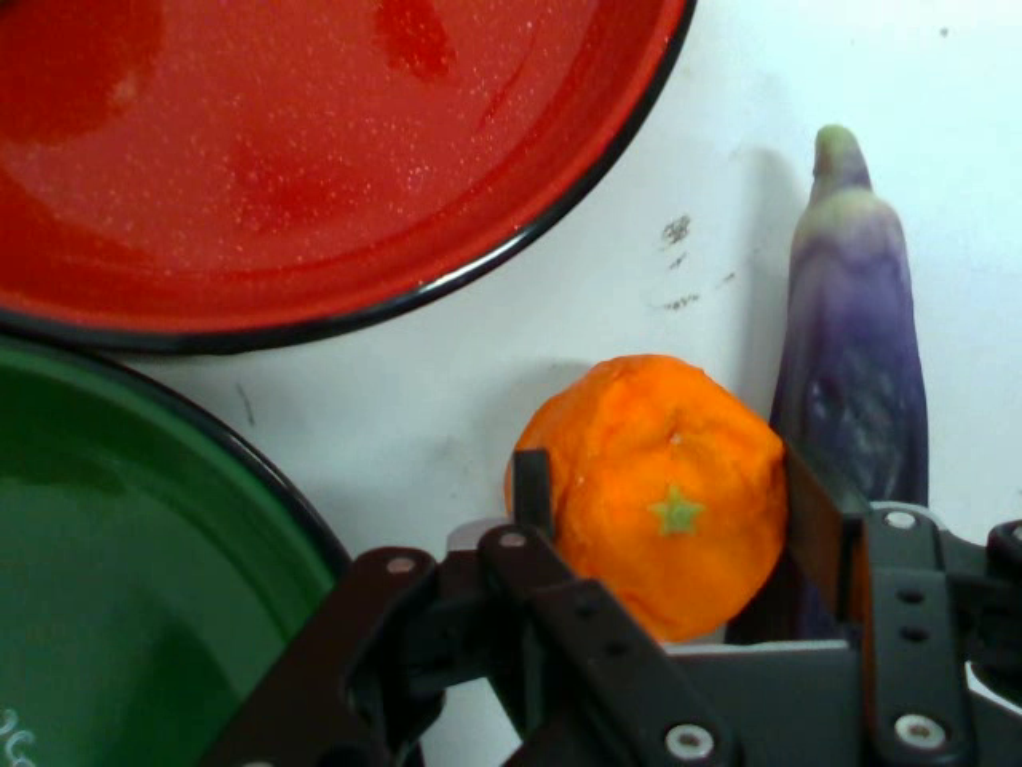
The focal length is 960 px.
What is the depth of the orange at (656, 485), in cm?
20.0
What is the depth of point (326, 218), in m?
0.243
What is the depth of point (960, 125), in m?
0.272
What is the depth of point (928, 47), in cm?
27.6
